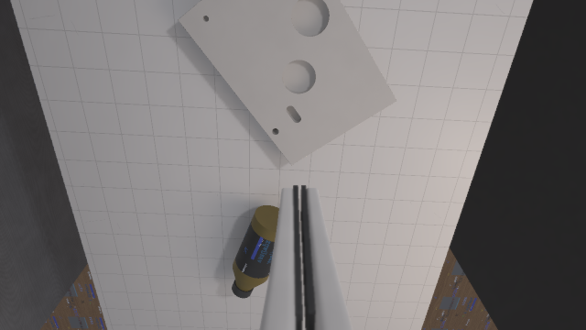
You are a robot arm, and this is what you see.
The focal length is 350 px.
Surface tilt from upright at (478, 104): 90 degrees
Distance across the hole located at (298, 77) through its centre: 4cm
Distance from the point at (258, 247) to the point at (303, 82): 21cm
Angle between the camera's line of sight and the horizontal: 62 degrees
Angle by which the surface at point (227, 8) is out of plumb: 90 degrees
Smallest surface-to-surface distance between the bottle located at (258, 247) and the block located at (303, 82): 8cm
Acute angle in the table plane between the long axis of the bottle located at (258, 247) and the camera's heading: 22 degrees
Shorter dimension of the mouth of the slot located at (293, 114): 1cm
